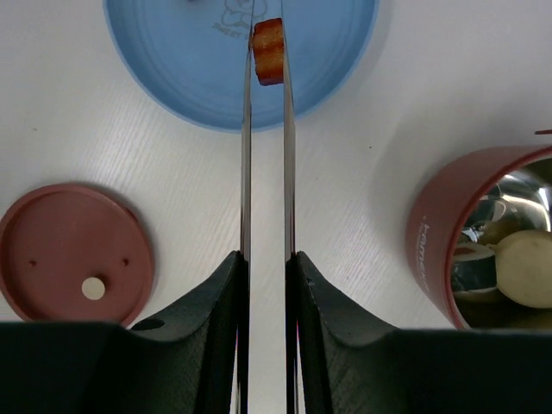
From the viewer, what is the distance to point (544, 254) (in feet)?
0.814

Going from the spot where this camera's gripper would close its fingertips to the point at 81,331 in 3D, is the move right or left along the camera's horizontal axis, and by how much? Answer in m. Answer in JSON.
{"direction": "left", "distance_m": 0.016}

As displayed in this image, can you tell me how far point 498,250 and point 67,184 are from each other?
357mm

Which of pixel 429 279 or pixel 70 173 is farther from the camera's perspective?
pixel 70 173

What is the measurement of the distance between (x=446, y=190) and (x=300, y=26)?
0.165 meters

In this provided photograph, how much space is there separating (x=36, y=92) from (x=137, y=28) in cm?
10.4

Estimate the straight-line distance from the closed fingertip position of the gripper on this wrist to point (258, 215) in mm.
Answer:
146

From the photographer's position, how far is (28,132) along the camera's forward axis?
286mm

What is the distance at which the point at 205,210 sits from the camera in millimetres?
294

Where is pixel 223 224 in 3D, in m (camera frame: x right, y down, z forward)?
(-0.045, 0.013, 0.296)

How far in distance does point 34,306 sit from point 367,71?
0.362m

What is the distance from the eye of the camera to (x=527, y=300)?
0.251 m

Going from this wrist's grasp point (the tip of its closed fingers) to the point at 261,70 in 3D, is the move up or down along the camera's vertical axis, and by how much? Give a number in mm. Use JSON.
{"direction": "up", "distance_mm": 87}

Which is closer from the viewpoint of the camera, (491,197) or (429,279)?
(429,279)

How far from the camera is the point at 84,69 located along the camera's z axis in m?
0.276

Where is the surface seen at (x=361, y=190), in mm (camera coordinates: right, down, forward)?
(73, -17, 287)

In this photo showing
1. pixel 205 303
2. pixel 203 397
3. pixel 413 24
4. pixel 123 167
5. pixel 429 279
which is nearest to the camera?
pixel 203 397

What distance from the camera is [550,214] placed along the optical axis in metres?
0.282

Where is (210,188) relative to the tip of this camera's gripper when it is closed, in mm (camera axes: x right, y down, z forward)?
(-53, -39, 141)

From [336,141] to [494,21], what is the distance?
5.98 inches

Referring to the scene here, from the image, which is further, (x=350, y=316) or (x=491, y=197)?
(x=491, y=197)

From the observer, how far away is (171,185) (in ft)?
0.954

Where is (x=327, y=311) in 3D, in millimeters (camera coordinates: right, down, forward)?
(13, 25, 83)

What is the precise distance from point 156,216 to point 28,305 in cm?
15.0

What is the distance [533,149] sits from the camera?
0.193 meters

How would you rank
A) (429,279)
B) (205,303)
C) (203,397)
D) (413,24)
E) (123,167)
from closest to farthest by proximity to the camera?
(203,397) → (205,303) → (429,279) → (413,24) → (123,167)

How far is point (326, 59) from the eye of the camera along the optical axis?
26.4cm
